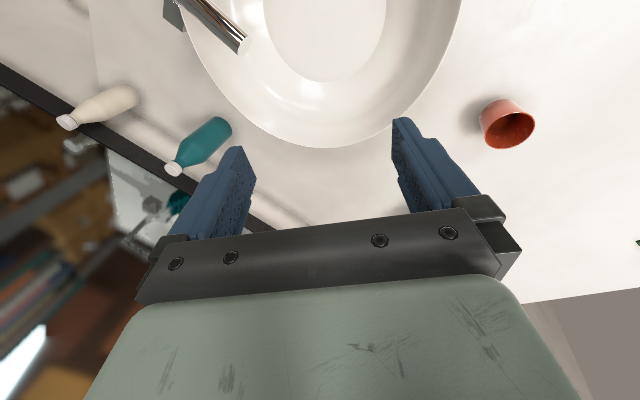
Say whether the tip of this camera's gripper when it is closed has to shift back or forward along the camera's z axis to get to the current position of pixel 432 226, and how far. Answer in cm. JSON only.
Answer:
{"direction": "back", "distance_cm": 8.8}

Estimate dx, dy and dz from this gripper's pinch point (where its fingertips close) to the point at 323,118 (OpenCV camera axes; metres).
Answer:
(0.009, -0.159, 0.382)

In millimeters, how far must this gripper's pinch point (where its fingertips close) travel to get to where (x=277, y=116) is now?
421

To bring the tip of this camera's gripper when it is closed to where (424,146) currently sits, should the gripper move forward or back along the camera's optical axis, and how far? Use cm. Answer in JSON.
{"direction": "back", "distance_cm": 4.4}

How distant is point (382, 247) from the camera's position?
60 millimetres

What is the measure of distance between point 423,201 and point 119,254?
0.67 metres

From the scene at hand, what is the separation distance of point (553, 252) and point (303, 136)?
83.9cm

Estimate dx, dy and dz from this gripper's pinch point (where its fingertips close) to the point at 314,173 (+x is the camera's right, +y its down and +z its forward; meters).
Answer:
(-0.016, -0.052, 0.569)

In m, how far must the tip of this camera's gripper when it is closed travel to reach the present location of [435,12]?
0.37

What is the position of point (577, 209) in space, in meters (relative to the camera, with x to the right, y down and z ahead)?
(0.662, 0.024, 0.583)

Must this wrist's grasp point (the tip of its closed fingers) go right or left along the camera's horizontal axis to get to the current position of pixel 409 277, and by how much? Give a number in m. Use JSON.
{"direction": "right", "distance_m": 0.023}

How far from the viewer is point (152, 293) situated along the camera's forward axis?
6.2cm

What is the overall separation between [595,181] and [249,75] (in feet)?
2.71

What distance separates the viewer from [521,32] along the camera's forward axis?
386 mm

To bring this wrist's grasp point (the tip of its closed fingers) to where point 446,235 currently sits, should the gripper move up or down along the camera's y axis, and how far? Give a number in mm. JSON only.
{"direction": "down", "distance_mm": 41}

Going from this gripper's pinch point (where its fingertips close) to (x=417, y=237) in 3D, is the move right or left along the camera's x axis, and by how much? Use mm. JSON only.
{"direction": "right", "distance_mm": 27}

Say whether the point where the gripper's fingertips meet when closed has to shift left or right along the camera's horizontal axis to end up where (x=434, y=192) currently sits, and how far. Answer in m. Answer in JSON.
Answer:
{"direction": "right", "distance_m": 0.044}

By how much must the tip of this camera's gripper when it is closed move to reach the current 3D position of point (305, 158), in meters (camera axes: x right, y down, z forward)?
(-0.043, -0.094, 0.536)

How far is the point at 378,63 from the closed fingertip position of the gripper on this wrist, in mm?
405

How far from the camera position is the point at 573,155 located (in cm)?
49.8
